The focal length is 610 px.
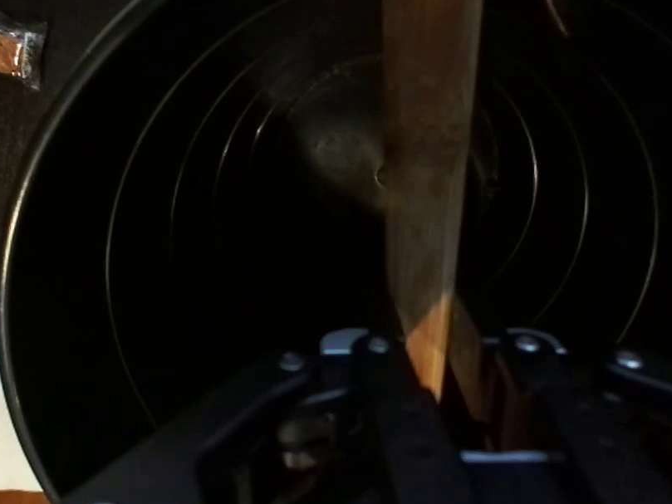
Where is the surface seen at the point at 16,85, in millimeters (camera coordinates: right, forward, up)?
(-223, 416, 117)

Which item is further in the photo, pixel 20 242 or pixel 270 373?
pixel 20 242

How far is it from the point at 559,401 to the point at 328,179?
0.346 metres

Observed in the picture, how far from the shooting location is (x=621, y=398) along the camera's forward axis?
0.118 meters

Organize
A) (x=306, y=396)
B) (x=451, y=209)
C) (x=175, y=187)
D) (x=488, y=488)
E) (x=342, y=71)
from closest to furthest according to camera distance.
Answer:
(x=488, y=488), (x=306, y=396), (x=451, y=209), (x=175, y=187), (x=342, y=71)

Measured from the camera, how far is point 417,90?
0.138 meters

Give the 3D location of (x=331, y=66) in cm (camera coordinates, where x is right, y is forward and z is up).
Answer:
(-0.3, 40.9, 12.5)

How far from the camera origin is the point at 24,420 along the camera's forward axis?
0.630ft

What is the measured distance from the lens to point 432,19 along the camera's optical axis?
12.7cm

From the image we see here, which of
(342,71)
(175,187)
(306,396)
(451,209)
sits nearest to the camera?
(306,396)

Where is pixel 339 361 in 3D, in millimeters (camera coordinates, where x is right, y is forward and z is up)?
(1, 129, -23)

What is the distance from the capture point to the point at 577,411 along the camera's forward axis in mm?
99

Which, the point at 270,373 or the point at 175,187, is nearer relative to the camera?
the point at 270,373

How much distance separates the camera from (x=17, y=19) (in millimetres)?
393

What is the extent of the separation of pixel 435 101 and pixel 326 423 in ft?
0.243

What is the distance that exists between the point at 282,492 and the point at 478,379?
0.050 m

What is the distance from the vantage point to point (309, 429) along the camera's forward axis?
4.77 inches

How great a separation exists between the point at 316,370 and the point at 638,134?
215mm

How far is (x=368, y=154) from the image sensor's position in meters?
0.432

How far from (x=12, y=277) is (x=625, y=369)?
16.1 cm

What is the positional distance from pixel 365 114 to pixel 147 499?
1.199ft

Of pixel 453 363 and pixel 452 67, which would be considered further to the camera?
pixel 453 363

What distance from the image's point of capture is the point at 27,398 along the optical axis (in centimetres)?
19.2
